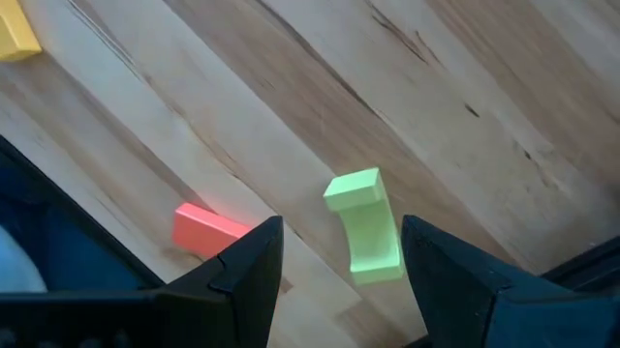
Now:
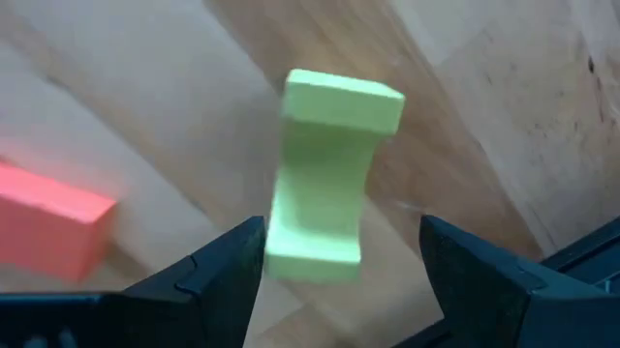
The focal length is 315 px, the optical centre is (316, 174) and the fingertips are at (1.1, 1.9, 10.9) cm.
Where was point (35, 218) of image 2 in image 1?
[212, 233]
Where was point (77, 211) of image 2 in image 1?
[233, 232]
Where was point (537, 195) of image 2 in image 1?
[512, 235]
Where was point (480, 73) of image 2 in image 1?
[452, 163]
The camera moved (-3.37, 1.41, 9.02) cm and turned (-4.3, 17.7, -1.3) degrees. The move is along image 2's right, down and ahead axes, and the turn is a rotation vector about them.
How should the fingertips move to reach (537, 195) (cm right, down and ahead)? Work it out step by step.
Match in image 1: (512, 235)
Lens distortion: small
With the camera's turn undone = (512, 235) rotated by (4.3, -17.7, 1.3) degrees = (393, 207)
Parallax in x = 393 − 537 = -144 px
Pixels from centre = 393 − 316 = 77 px
Depth = (focal length × move right − pixels from centre × move ahead) / parallax = (315 × (-3.37) − 77 × 9.02) / (-144) = (-1061.55 − 694.54) / (-144) = -1756.09 / (-144) = 12.2 cm
Right of the camera = (x − centre x) × depth / focal length = (537 − 316) × 12.2 / 315 = 8.6 cm
Down from the camera = (y − centre y) × depth / focal length = (195 − 174) × 12.2 / 315 = 0.8 cm
Offset = (right, down, depth) − fingertips = (8.6, 0.8, 12.2) − (1.1, 1.9, 10.9) = (7.5, -1.1, 1.3) cm
Between the fingers? no
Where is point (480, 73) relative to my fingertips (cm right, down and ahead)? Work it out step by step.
Match in image 1: (452, 163)
Lens distortion: small
With the camera's turn undone = (452, 163) rotated by (4.3, -17.7, 1.3) degrees = (348, 143)
Parallax in x = 348 − 480 = -132 px
Pixels from centre = 348 − 316 = 32 px
Depth = (focal length × move right − pixels from centre × move ahead) / parallax = (315 × (-3.37) − 32 × 9.02) / (-132) = (-1061.55 − 288.64) / (-132) = -1350.19 / (-132) = 10.2 cm
Right of the camera = (x − centre x) × depth / focal length = (480 − 316) × 10.2 / 315 = 5.3 cm
Down from the camera = (y − centre y) × depth / focal length = (73 − 174) × 10.2 / 315 = -3.3 cm
Offset = (right, down, depth) − fingertips = (5.3, -3.3, 10.2) − (1.1, 1.9, 10.9) = (4.2, -5.2, -0.7) cm
Between the fingers? no
